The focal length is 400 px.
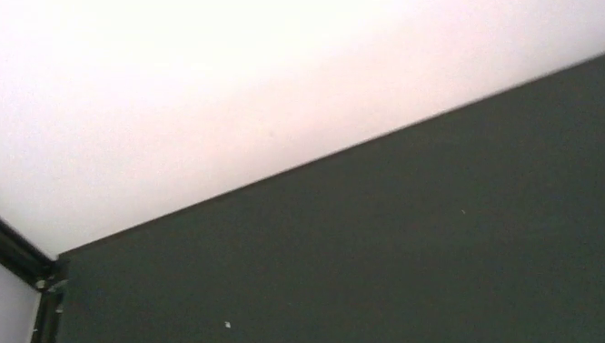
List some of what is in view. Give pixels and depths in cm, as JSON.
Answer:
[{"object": "white back wall", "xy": [209, 70], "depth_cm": 43.1}]

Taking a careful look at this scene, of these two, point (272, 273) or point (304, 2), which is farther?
point (272, 273)

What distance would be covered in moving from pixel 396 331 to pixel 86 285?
0.379 m

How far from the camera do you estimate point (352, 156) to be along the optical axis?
1.824 ft

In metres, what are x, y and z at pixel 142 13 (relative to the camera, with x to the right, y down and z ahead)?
(-0.150, -0.147, 0.378)

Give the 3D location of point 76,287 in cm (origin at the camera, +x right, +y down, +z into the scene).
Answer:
(-28.0, 14.4, 49.9)

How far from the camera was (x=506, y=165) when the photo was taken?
481mm

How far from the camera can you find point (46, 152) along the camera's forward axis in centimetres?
43.7

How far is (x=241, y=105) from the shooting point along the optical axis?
18.39 inches

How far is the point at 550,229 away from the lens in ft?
1.328

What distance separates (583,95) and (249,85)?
18.25 inches

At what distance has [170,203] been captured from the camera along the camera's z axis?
20.75 inches

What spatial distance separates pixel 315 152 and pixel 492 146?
0.235m

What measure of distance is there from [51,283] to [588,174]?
0.670 m

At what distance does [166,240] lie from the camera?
1.715ft

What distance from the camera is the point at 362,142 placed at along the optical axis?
56.1cm

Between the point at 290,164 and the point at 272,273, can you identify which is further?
the point at 290,164

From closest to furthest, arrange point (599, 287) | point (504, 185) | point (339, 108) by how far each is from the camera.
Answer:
point (599, 287) → point (504, 185) → point (339, 108)
